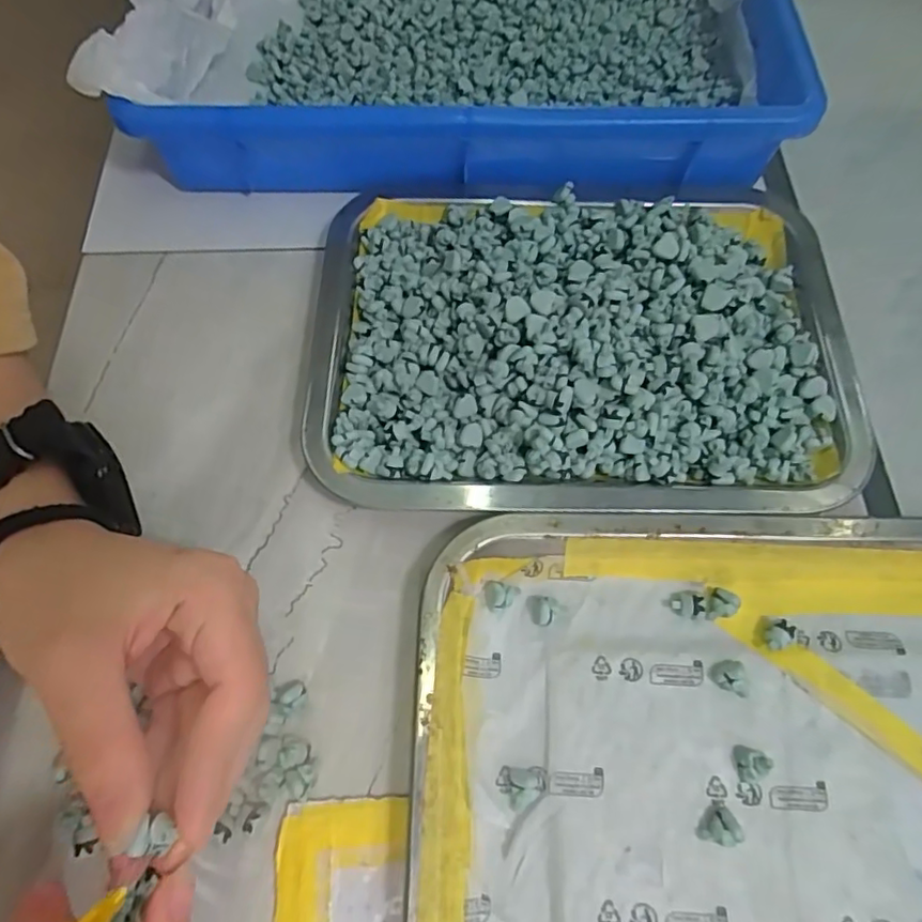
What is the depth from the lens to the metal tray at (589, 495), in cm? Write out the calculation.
Edges: (307, 365), (855, 365)
Physical size across the line of sight ≈ 27.5 cm
Size in the image = 855 - 307 = 548 px
Focal length ≈ 640 px
Distance from the camera = focal length * physical size / size in the image = 640 * 27.5 / 548 = 32.1 cm
